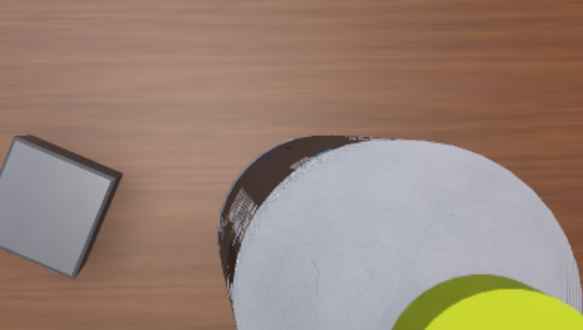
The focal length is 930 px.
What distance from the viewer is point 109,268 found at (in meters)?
0.319

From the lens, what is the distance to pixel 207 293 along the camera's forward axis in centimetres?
32.3

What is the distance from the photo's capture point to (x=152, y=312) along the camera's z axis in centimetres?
32.1

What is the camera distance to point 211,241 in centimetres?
32.3

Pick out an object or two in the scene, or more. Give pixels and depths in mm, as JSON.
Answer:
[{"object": "block", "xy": [47, 205], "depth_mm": 282}]

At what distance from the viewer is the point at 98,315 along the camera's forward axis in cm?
31.9
